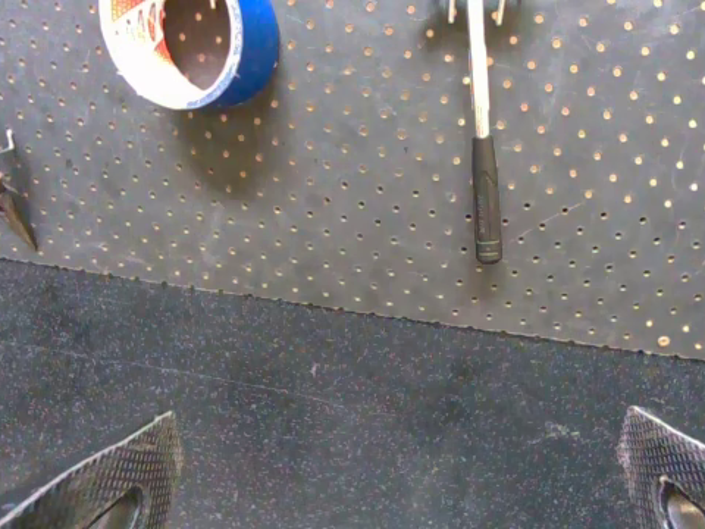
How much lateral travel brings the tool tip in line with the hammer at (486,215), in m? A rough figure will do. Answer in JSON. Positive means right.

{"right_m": 0.05}

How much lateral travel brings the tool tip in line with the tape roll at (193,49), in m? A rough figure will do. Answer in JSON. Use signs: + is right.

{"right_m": -0.15}

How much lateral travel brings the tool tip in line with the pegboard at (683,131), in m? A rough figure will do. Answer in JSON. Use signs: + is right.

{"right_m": 0.17}

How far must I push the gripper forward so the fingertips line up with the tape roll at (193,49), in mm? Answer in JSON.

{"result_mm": 282}

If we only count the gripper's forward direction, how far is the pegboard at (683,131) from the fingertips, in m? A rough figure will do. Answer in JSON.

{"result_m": 0.23}

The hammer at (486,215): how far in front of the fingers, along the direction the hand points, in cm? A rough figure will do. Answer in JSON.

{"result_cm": 24}

